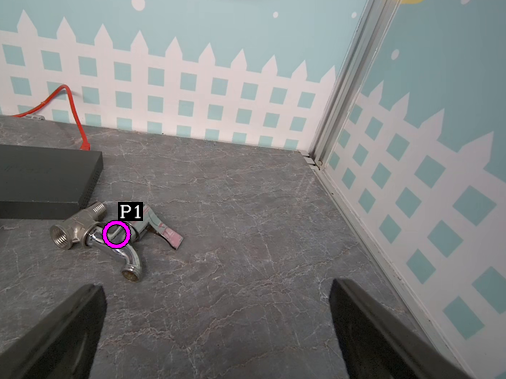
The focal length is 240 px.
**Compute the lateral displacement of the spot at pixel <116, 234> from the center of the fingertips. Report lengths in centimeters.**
10.3 cm left to line up with the spot at pixel <116, 234>.

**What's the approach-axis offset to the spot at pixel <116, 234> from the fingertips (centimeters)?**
12.6 cm.

